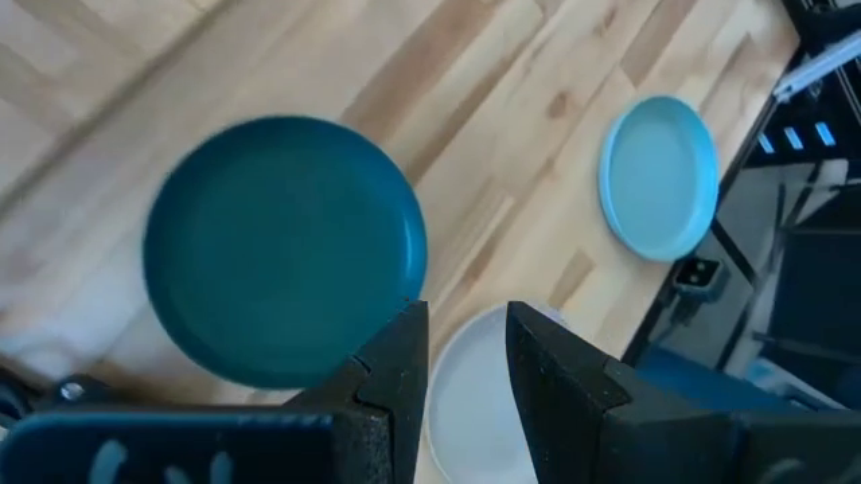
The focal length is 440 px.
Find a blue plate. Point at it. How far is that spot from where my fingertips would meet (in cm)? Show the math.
Where the fingertips would meet: pixel (473, 322), depth: about 11.0 cm
Blue plate: pixel (659, 156), depth: about 51.4 cm
Forward = object depth - fingertip depth = 51.4 - 11.0 = 40.4 cm
Right of the fingertips: about 25.9 cm
Down from the fingertips: about -12.5 cm
Total distance = sqrt(forward^2 + right^2 + down^2) = sqrt(40.4^2 + 25.9^2 + (-12.5)^2) = 49.6 cm
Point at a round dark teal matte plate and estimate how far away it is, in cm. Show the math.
Position in the image: (285, 242)
Edges: (172, 339), (384, 155)
Span in the image = sqrt((384 - 172)^2 + (339 - 155)^2) = 281 px
Real span: about 19.8 cm
Distance from the camera = focal length * real span / span in the image = 440 * 19.8 / 281 = 31.0 cm
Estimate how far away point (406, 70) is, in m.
0.377
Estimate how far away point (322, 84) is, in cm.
34.6
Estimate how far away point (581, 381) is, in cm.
6.7
